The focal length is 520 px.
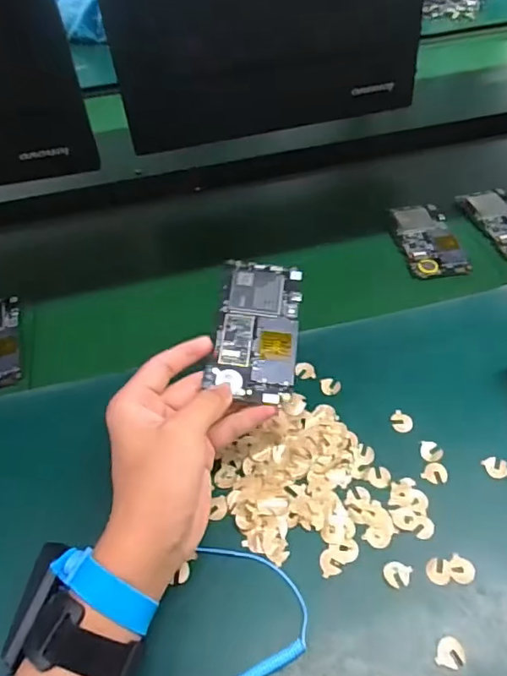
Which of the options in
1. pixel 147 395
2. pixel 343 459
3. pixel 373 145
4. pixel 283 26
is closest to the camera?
pixel 147 395

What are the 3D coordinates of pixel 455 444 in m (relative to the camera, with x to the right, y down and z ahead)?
(0.167, 0.089, 0.434)

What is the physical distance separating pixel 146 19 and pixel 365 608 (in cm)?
62.0

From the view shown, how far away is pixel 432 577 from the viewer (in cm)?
37.0

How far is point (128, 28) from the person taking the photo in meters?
0.580

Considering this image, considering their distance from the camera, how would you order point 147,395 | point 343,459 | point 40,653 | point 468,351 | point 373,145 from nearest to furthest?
1. point 40,653
2. point 147,395
3. point 343,459
4. point 468,351
5. point 373,145

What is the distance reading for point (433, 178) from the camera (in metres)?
2.049

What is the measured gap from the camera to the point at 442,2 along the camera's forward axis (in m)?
1.119

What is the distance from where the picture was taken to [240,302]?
1.390 feet

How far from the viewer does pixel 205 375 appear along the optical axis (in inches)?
15.45

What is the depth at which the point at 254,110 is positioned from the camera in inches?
27.33

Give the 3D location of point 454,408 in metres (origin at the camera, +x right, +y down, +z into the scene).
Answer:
(0.175, 0.062, 0.457)

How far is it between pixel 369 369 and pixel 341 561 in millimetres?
177

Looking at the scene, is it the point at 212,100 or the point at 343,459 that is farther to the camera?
the point at 212,100

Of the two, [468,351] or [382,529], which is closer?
[382,529]

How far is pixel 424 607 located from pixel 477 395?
188 mm

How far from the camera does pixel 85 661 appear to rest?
0.931ft

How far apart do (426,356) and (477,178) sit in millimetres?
1728

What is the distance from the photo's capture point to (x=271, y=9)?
0.630m

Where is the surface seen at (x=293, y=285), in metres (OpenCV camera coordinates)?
(0.034, -0.044, 0.440)

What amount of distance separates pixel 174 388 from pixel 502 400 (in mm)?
286

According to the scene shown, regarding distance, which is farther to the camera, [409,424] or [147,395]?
[409,424]

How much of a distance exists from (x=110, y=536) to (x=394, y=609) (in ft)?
0.656
